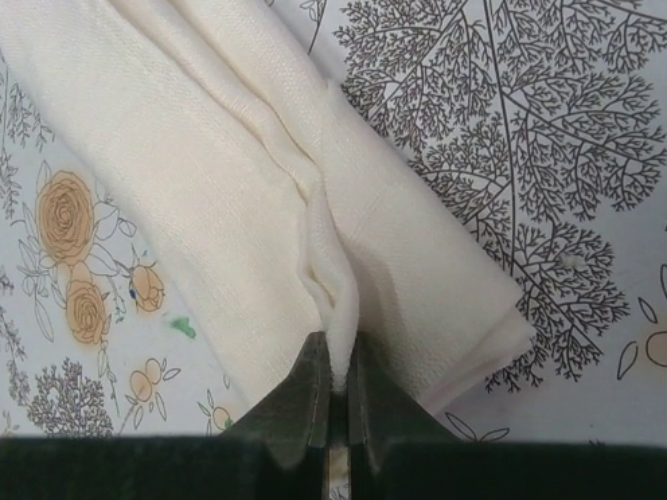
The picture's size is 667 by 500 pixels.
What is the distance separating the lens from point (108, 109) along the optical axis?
6.92 inches

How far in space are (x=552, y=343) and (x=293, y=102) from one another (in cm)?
9.5

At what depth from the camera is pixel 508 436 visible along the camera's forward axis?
13.4 centimetres

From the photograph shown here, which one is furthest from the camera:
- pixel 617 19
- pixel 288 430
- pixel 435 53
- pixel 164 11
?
pixel 164 11

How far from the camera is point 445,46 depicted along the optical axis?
0.466 ft

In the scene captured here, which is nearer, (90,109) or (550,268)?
(550,268)

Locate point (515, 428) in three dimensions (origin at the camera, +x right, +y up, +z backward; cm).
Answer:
(4.7, -4.6, -13.3)

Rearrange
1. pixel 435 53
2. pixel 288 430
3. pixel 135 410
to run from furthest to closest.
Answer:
pixel 135 410 → pixel 435 53 → pixel 288 430

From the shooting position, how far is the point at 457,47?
0.14 meters

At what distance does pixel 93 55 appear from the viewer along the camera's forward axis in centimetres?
17.6

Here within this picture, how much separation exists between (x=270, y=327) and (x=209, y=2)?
102 mm

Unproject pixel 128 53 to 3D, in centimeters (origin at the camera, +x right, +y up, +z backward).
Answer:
(-6.5, 6.2, -17.0)

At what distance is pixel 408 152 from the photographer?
5.83 inches

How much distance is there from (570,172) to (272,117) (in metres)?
0.08

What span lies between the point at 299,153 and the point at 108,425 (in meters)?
0.14

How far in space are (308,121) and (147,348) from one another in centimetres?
11.2

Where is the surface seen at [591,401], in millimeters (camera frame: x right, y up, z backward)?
(63, -37, -124)

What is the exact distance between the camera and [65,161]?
226 millimetres

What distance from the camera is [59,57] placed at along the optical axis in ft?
0.60

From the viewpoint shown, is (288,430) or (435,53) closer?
(288,430)

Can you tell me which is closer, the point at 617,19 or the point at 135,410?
the point at 617,19

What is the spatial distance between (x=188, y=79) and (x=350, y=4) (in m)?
0.05

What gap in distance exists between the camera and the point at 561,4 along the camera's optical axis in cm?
12.8
